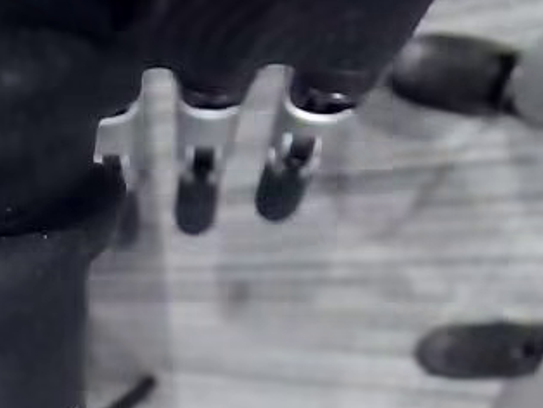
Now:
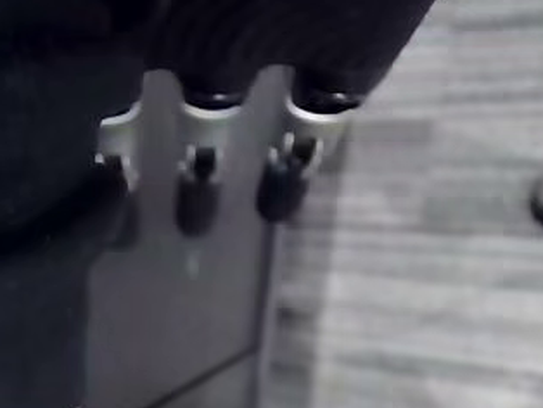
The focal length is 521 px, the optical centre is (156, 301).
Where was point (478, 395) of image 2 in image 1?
hidden
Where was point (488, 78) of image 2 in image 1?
out of view
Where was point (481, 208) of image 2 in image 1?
hidden
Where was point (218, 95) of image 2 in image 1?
on the gripper
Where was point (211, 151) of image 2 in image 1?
on the gripper
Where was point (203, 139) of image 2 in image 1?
on the gripper
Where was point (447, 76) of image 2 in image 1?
out of view
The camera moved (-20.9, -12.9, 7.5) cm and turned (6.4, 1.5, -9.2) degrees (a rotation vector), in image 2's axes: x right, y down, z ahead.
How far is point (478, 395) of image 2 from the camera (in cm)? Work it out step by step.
Same point in image 1: hidden, so can't triangulate
Depth by eye: about 58.9 cm
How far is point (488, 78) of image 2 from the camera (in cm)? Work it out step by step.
Same point in image 1: out of view, so can't triangulate
Depth by eye: about 54.5 cm
